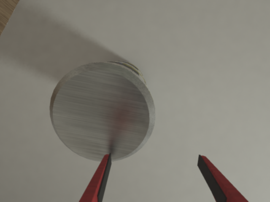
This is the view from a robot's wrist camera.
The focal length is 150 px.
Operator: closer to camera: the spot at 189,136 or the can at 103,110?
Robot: The can at 103,110
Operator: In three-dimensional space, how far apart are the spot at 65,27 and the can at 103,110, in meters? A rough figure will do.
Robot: 0.16m
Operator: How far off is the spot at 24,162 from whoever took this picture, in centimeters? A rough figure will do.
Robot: 24cm
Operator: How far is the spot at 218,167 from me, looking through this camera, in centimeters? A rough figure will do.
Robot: 24cm
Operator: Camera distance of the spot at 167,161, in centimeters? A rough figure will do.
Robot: 24cm
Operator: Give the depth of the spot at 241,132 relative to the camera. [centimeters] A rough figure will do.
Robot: 22cm
